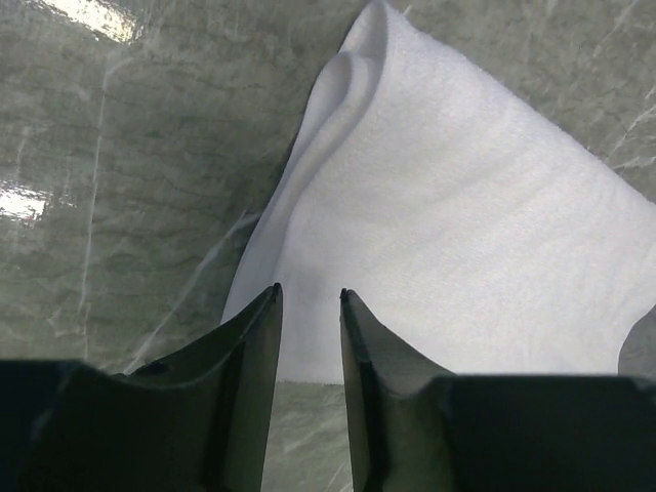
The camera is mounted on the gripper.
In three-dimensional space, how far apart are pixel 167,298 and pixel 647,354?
Approx. 20.3 inches

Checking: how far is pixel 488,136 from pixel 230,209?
Approx. 5.0 inches

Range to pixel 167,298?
Approx. 6.9 inches

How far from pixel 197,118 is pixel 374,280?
Approx. 4.5 inches

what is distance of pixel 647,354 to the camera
Approx. 17.5 inches

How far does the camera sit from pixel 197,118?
Approx. 6.1 inches

